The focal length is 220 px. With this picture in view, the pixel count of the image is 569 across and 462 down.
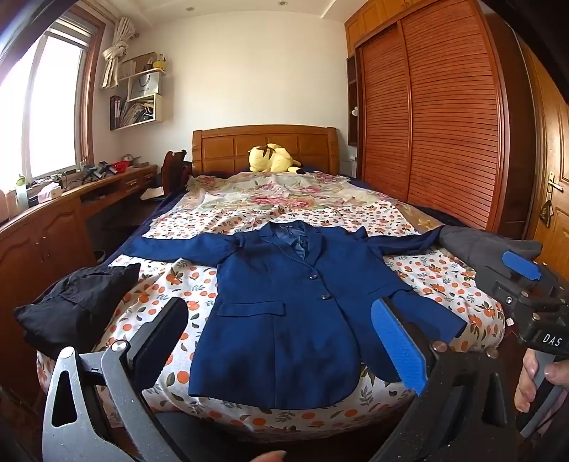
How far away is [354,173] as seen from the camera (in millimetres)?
2035

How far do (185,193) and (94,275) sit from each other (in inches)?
43.33

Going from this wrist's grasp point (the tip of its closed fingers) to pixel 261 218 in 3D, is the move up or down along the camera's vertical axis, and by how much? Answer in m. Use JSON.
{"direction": "up", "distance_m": 0.116}

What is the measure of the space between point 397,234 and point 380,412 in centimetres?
63.8

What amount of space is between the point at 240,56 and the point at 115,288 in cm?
227.1

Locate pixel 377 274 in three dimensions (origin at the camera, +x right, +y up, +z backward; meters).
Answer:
(0.237, -0.087, -0.485)

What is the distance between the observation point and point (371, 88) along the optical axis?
1369 mm

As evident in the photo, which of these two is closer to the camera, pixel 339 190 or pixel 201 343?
pixel 201 343

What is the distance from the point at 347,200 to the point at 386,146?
0.620 metres

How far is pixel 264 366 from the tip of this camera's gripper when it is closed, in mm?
198

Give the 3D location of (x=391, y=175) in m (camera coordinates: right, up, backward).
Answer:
(0.783, 0.438, -1.330)

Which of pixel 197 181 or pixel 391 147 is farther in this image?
pixel 197 181

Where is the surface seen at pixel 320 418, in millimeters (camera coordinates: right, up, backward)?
(59, -256, -229)

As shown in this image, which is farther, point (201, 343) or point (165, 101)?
point (165, 101)

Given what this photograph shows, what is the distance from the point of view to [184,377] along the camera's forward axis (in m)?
0.250

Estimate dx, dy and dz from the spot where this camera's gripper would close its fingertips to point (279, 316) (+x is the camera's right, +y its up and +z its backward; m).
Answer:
(0.002, -0.102, -0.237)

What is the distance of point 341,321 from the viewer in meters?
0.345

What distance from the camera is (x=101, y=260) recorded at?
1.062 metres

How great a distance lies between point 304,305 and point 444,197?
98.5cm

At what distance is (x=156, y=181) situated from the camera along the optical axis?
1764 mm

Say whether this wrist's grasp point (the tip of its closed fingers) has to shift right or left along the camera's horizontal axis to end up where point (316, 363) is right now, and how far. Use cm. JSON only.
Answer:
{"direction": "right", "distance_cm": 5.4}

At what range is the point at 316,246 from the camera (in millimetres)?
645

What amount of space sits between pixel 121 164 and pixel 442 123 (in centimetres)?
224.2

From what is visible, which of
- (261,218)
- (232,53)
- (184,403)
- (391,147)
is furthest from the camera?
(232,53)

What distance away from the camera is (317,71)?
1.743 m

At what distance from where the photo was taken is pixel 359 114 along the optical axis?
158.9cm

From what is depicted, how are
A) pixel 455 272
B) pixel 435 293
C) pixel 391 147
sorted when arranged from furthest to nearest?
pixel 391 147 → pixel 455 272 → pixel 435 293
